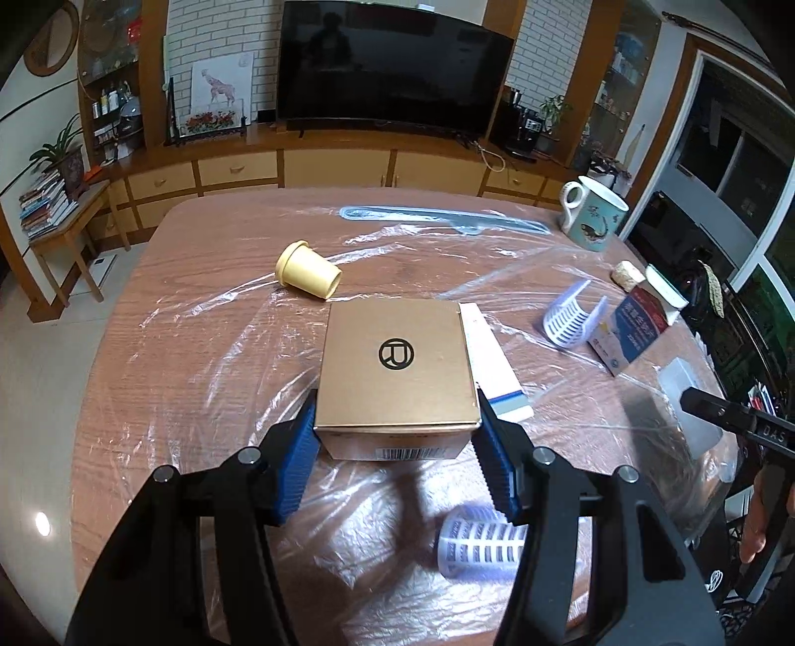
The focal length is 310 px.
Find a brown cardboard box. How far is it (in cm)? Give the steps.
Pixel: (394, 367)
Edges: (320, 379), (472, 379)
Size in the image = 472 - 320 = 152 px
Actual size ≈ 5.3 cm
Distance from the camera = focal length · actual size / size in the image = 310 · 5.3 / 152 = 10.8 cm
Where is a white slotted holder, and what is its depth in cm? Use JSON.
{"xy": [571, 318], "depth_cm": 21.8}
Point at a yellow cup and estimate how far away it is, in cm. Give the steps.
Pixel: (308, 270)
Edges: (295, 287), (321, 256)
Size in the image = √((321 - 295)² + (287 - 256)²) = 40 px
Actual size ≈ 2.9 cm
Distance from the camera = focal length · actual size / size in the image = 310 · 2.9 / 40 = 22.5 cm
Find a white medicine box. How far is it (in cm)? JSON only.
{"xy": [490, 362], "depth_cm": 19.0}
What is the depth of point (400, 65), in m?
1.171
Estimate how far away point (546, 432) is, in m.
0.179
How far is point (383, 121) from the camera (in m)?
1.426
